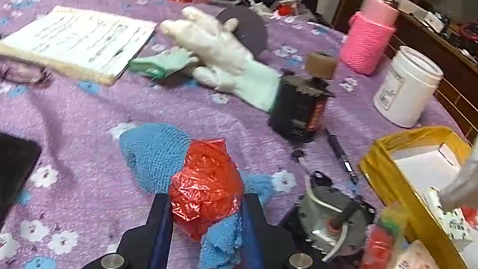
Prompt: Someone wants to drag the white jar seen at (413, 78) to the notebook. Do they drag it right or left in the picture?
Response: left

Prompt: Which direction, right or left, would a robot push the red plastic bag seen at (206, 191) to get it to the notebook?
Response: left

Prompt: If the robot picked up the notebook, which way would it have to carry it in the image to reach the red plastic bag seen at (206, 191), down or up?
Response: down

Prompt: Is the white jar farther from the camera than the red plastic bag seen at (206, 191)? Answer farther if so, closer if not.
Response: farther

